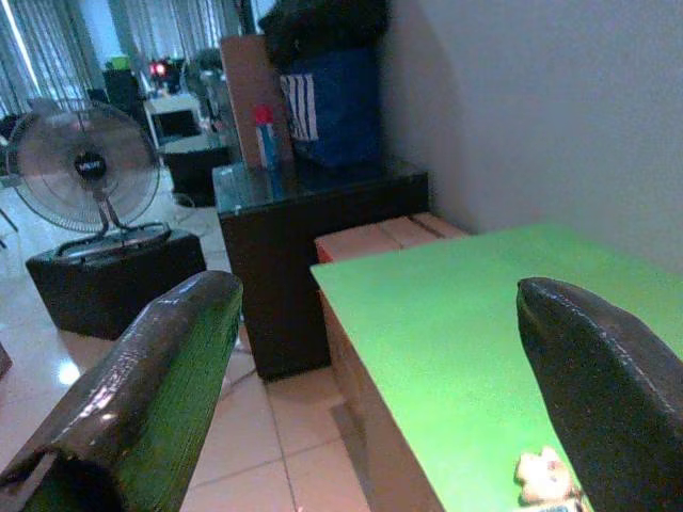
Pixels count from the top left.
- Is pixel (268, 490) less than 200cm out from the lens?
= yep
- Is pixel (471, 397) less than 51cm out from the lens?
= yep
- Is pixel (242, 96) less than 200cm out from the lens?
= yep
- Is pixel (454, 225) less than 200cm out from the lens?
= yep
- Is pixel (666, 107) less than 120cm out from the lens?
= yep
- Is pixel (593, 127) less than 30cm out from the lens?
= nope
